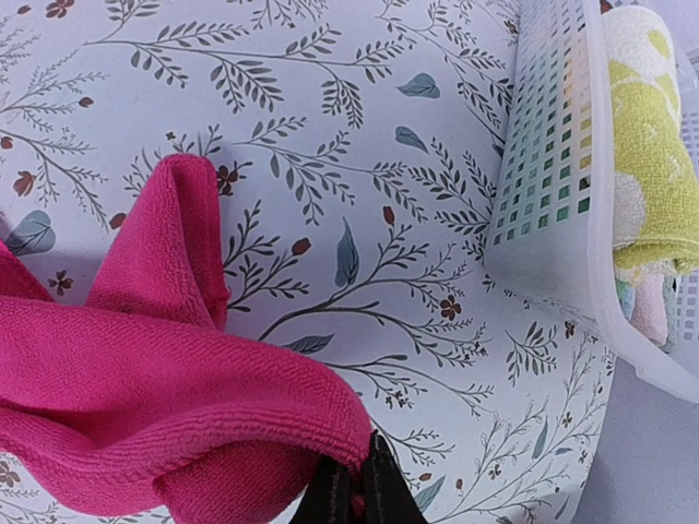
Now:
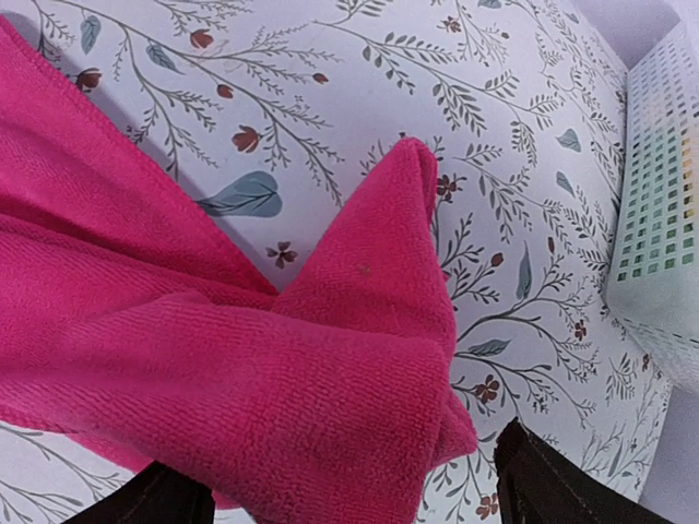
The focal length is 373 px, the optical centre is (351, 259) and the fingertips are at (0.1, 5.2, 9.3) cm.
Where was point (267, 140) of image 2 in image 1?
[39, 179]
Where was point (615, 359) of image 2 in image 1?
[516, 332]
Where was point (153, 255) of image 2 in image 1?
out of view
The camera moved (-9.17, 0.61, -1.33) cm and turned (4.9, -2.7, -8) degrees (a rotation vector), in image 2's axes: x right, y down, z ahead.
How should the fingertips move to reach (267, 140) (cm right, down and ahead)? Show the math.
Match in image 1: (39, 179)
Lens distortion: too large to triangulate
Depth by eye ~ 14.5 cm
Right of the camera ~ -3.5 cm
Down from the camera ~ -4.9 cm
Offset = (right, down, depth) - fingertips = (-3.5, -4.9, 14.5) - (0.1, 5.2, 9.3) = (-3.6, -10.1, 5.2) cm
Would the fingertips close on that exact spot? no
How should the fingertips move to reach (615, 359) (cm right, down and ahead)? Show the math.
Match in image 1: (516, 332)
Lens distortion: too large to triangulate
Depth by eye ~ 23.0 cm
Right of the camera ~ 20.3 cm
Down from the camera ~ 7.7 cm
Offset = (right, down, depth) - fingertips = (20.3, 7.7, 23.0) - (0.1, 5.2, 9.3) = (20.2, 2.5, 13.7) cm
Would the fingertips close on that exact spot? no
